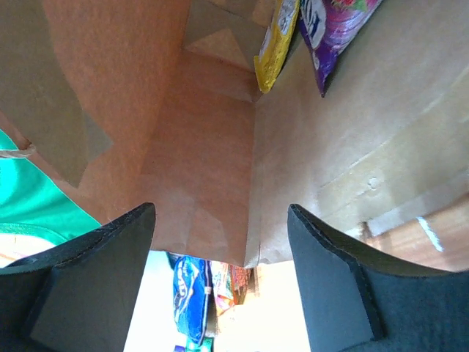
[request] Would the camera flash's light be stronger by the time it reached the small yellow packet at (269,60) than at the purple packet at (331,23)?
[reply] no
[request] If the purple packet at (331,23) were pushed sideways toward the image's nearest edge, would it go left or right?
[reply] right
